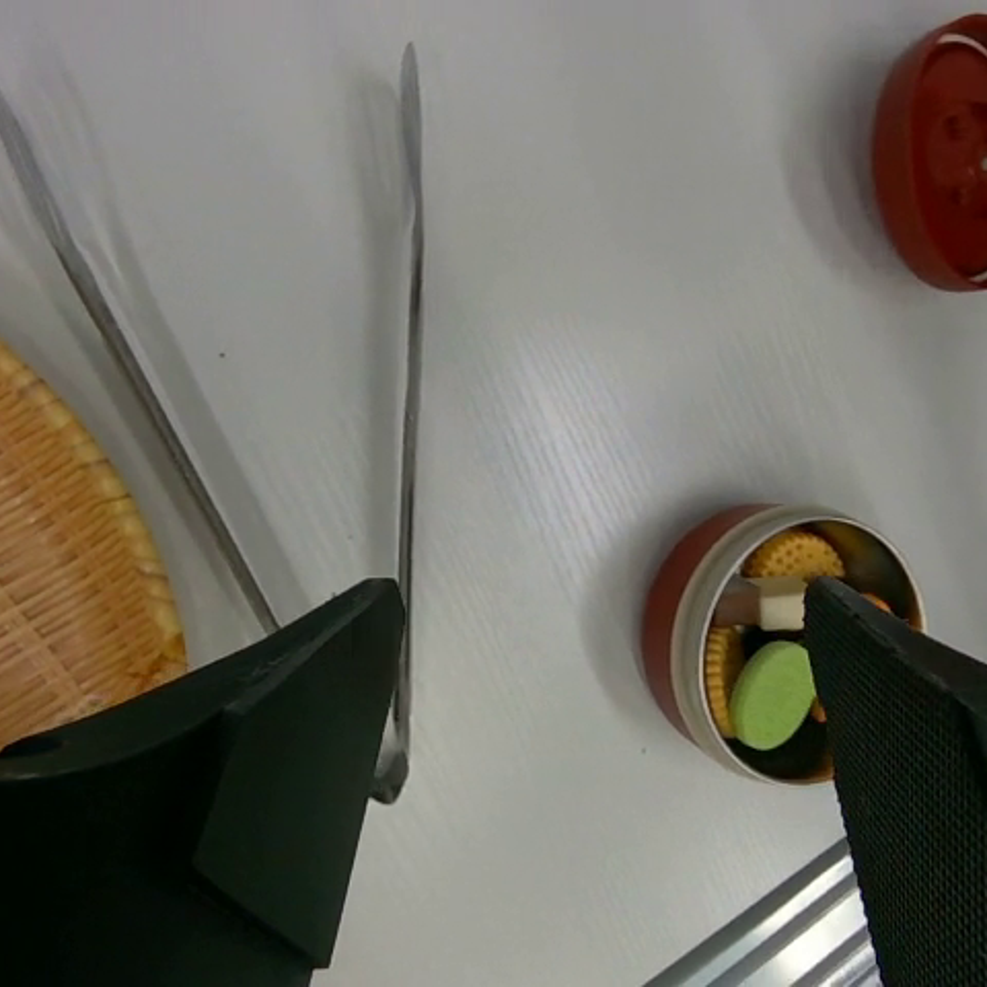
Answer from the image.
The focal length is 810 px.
Please report the left/right offset of the woven basket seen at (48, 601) from the gripper. No need to be exact.
Answer: 18 centimeters to the left
What is the remaining forward travel for the fingers to reach the woven basket? No need to be exact.
Answer: Roughly 6 centimeters
